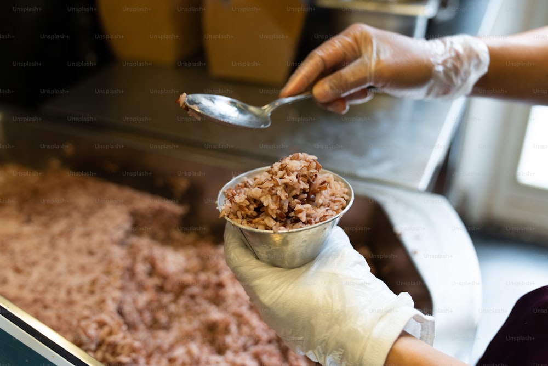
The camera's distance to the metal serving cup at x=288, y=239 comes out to 44.6cm.
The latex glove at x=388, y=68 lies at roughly 60.2cm from the camera.
